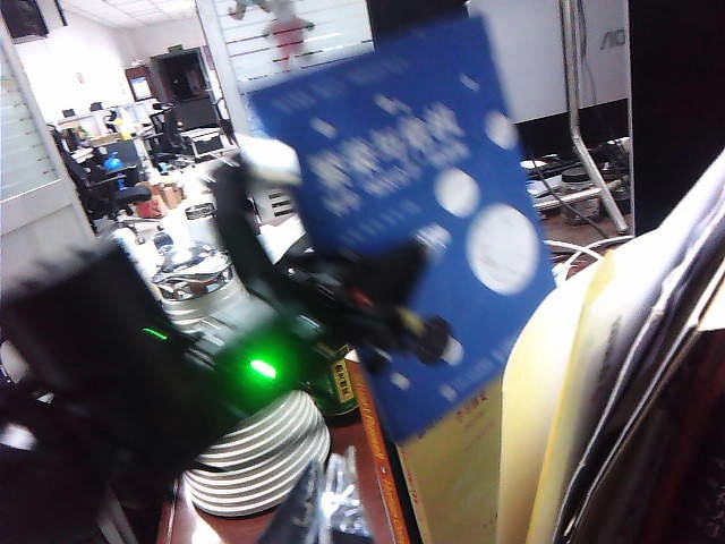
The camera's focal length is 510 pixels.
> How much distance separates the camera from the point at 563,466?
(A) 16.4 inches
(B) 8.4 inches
(B) 8.4 inches
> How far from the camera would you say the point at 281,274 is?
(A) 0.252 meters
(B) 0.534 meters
(A) 0.252 meters
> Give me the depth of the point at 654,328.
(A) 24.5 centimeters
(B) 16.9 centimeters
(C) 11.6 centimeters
(B) 16.9 centimeters
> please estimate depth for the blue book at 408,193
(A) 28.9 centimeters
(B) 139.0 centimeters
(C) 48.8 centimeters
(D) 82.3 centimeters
(A) 28.9 centimeters
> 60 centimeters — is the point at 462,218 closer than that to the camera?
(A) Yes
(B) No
(A) Yes
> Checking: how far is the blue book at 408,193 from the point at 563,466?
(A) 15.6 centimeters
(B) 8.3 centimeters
(A) 15.6 centimeters
